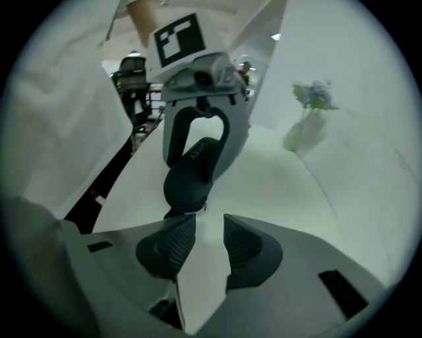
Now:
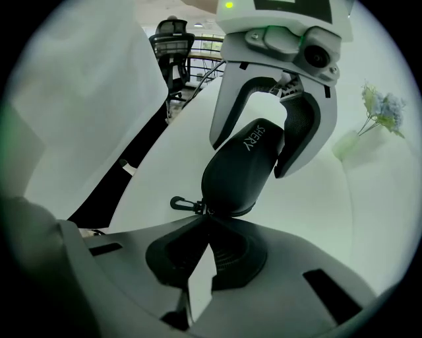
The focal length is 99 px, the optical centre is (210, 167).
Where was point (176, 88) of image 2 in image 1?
[140, 121]
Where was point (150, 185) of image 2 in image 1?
[121, 206]
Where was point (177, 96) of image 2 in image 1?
[141, 129]
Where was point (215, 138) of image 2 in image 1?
[166, 160]
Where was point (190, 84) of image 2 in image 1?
[152, 117]
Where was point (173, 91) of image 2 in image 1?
[137, 125]
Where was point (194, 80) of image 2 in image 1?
[156, 112]
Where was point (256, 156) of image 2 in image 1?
[194, 163]
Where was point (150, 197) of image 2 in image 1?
[122, 216]
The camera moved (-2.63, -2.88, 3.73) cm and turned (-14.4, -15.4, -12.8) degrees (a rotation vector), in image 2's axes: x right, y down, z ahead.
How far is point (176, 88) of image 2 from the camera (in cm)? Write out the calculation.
Match in image 1: (140, 121)
Lens distortion: too large to triangulate
Depth by eye ≈ 105.1 cm
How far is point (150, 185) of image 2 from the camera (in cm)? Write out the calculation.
Match in image 1: (121, 206)
Lens distortion: too large to triangulate
Depth by eye ≈ 13.4 cm
